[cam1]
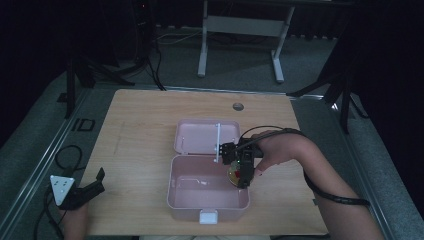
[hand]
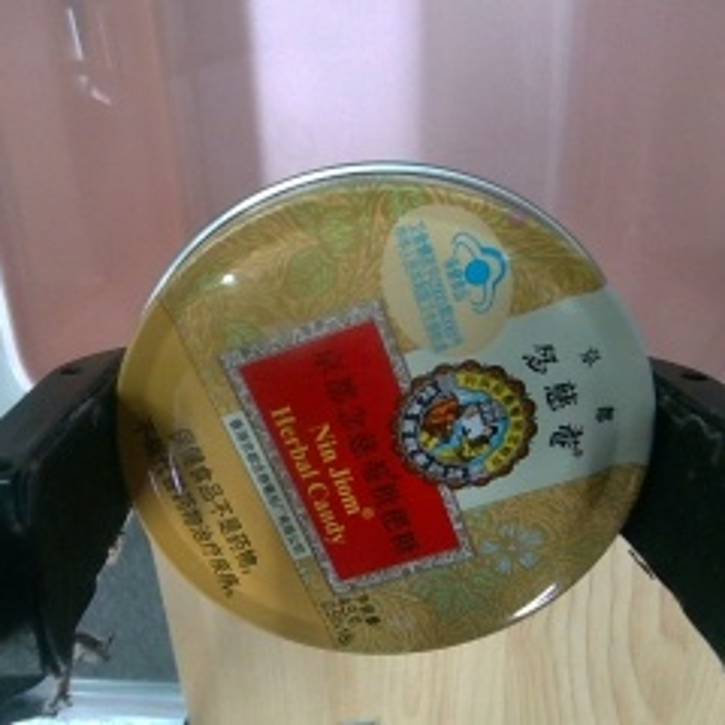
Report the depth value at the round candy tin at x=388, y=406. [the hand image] Around 81 millimeters.
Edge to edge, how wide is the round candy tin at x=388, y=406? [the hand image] 66 millimeters, roughly.
